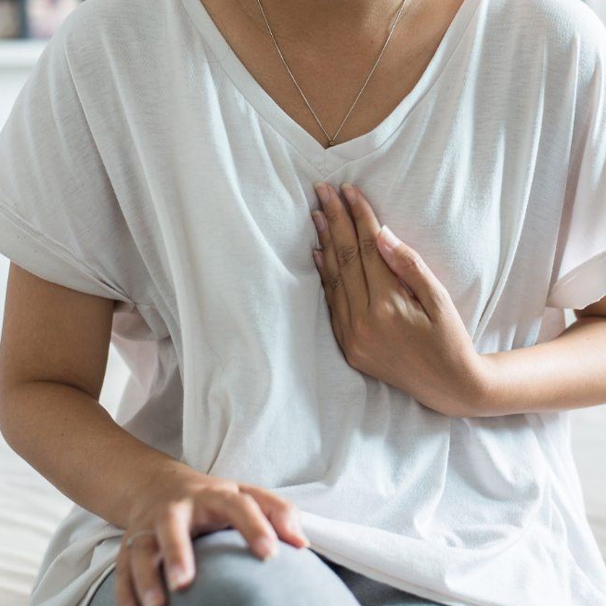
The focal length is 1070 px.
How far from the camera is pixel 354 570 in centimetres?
82

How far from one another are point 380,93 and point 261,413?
1.02 ft

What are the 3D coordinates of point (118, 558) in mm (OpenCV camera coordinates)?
(-130, 179, 757)

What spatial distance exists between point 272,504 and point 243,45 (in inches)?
16.9

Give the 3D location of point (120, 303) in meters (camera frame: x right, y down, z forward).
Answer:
(-0.17, 0.00, 0.98)

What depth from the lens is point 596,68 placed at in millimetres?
943

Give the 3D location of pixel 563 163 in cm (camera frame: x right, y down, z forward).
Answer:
(24, -13, 96)

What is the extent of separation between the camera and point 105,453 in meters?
0.87

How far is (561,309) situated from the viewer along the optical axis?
1.06 m

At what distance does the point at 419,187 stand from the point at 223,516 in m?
0.34

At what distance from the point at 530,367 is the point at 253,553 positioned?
332 millimetres

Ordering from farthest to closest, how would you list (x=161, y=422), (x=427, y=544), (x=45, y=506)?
(x=45, y=506), (x=161, y=422), (x=427, y=544)

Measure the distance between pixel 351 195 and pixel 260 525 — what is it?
317 mm

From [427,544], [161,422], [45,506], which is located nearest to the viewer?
[427,544]

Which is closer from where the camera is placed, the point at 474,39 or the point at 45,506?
the point at 474,39

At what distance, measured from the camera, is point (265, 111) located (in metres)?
0.93

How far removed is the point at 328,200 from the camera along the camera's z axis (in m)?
0.91

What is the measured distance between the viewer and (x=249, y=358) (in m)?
0.88

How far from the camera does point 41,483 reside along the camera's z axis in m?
1.61

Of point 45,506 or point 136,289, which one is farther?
point 45,506

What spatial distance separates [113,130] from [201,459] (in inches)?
11.7

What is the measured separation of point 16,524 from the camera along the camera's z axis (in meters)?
1.46
